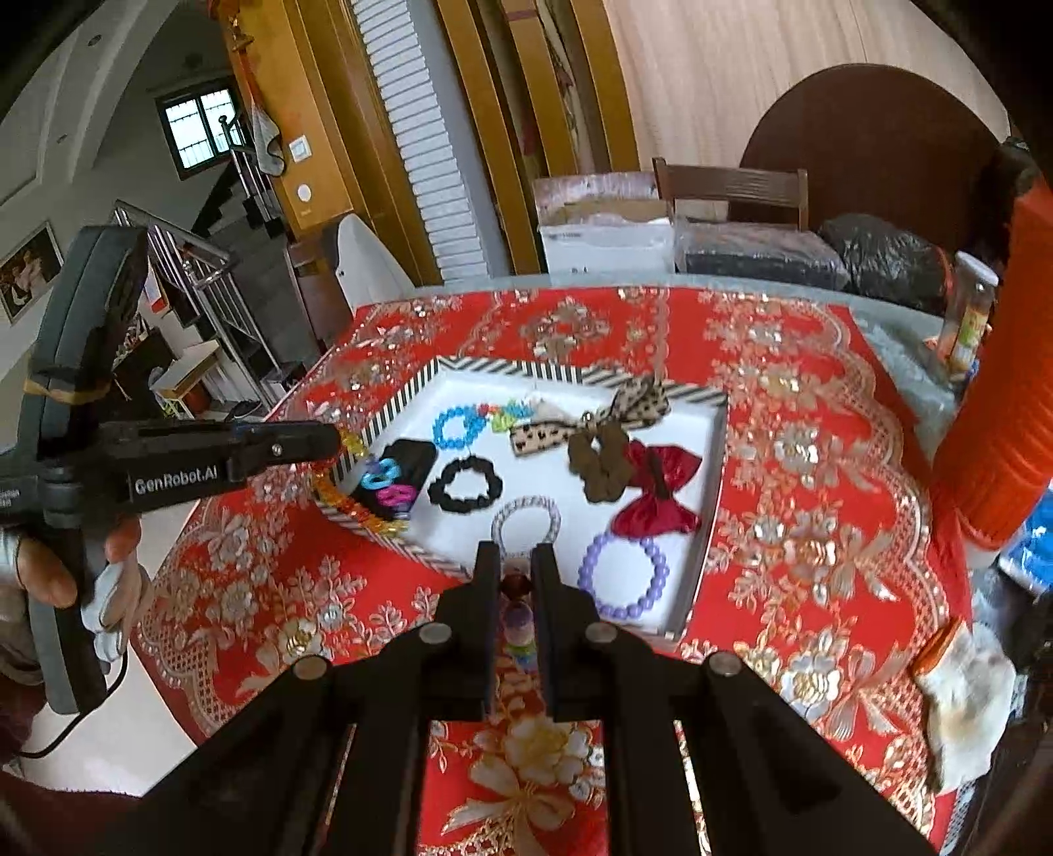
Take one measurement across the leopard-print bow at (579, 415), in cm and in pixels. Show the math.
Actual span ≈ 14.1 cm
Edges: (509, 433), (666, 395)
Span in the image = sqrt((666 - 509)^2 + (433 - 395)^2) = 162 px
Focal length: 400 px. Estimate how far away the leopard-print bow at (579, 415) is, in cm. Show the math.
Depth = focal length * actual span / span in the image = 400 * 14.1 / 162 = 34.8 cm
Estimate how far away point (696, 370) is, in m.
0.405
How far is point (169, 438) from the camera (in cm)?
10.4
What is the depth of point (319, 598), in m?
0.307
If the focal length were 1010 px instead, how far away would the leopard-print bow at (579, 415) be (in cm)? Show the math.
Depth = focal length * actual span / span in the image = 1010 * 14.1 / 162 = 87.9 cm
